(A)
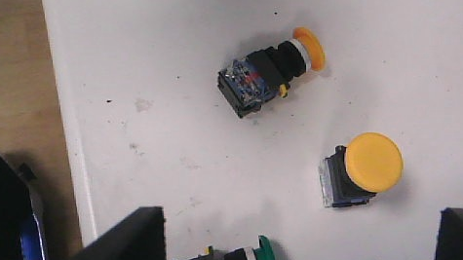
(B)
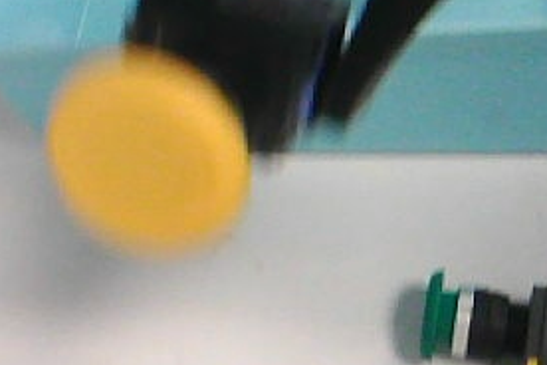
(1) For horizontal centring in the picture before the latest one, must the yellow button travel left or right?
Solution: left
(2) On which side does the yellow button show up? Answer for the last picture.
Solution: left
